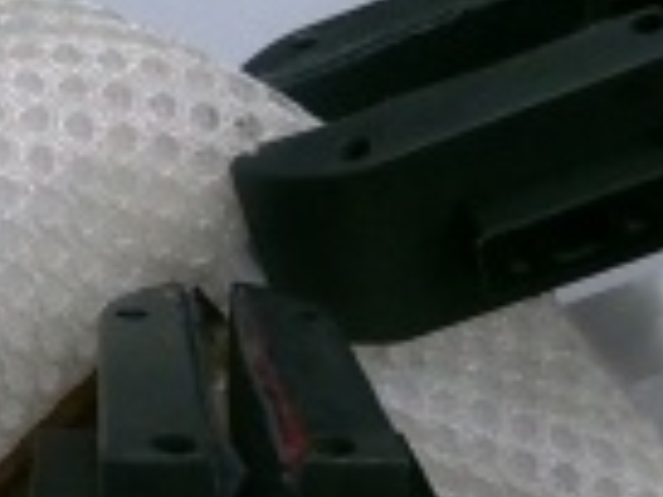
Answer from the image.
Measured from the camera, the spot at pixel x=499, y=348 is 4.3 in away.
The estimated distance from the spot at pixel x=470, y=119 to the spot at pixel x=31, y=421 is 1.9 in.
In camera coordinates, the spot at pixel x=241, y=95 has a depth of 4.3 in.
Measured from the camera, the spot at pixel x=31, y=421 is 3.7 in away.
Relative to the camera, the spot at pixel x=470, y=119 sits at a depth of 3.9 in.
The spot at pixel x=563, y=70 sits 4.0 in from the camera.
